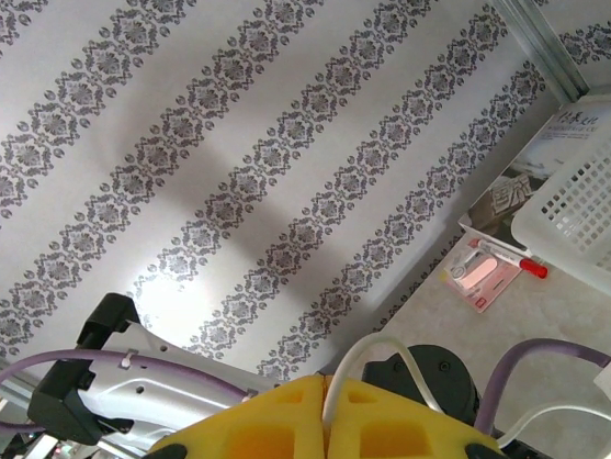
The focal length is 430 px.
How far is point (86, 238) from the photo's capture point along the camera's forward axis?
2.242 feet

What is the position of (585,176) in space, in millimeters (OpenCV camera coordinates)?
(340, -65, 510)

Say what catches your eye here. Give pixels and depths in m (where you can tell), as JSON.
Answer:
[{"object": "white basket", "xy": [593, 176], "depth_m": 0.510}, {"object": "patterned wall", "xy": [242, 132], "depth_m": 0.701}, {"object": "white cable", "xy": [346, 364]}, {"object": "booklet", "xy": [544, 159], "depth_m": 0.660}]

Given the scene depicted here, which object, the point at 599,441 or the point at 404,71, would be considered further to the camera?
the point at 404,71

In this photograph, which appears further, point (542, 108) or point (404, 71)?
point (542, 108)

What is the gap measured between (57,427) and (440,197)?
0.687 metres

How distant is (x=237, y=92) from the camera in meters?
0.686

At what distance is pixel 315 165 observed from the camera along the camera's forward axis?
0.742 metres

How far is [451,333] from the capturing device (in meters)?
0.629

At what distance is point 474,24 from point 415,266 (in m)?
0.447

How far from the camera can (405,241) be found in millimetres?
815

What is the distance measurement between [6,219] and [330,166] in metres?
0.508

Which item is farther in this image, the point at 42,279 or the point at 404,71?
the point at 404,71

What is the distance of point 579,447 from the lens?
0.402 m

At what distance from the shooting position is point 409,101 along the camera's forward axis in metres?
0.755

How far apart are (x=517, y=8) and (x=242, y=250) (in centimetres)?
63.7

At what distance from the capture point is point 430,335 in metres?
0.660

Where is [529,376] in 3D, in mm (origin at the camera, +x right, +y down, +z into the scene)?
(262, 171, 491)
